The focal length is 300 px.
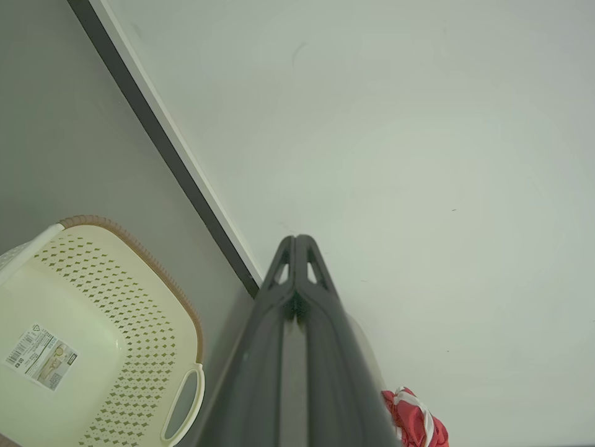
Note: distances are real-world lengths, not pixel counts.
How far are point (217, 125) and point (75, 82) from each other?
0.795ft

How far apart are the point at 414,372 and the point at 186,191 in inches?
37.29

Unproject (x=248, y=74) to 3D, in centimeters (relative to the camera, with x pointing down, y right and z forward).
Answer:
(-25.9, -8.6, 53.6)

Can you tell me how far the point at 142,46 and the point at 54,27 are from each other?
134 millimetres

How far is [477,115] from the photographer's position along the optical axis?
0.53 m

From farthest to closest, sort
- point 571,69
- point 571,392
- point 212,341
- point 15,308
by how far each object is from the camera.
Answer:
point 571,392 > point 212,341 > point 571,69 > point 15,308

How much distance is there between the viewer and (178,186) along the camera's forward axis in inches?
27.28

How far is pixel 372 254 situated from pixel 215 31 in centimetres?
55.8

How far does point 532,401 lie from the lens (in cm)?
104.3

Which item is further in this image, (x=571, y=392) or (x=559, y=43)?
(x=571, y=392)

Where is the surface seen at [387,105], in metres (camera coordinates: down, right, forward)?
(-0.205, 0.156, 0.538)

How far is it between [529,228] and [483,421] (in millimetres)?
998

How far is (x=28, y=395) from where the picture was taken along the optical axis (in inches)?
13.70

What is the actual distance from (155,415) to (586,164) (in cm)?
83.8

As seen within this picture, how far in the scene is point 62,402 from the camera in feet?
1.25

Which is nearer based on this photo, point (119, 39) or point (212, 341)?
point (119, 39)

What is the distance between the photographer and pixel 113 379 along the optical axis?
45.2 centimetres

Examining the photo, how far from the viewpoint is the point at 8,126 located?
15.25 inches

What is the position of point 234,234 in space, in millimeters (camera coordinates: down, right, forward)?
(30, -157, 755)

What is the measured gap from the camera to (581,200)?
0.59m

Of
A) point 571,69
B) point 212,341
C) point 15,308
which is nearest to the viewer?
point 15,308

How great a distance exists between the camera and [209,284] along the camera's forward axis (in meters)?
0.73

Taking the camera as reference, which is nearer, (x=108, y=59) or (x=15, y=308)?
(x=15, y=308)
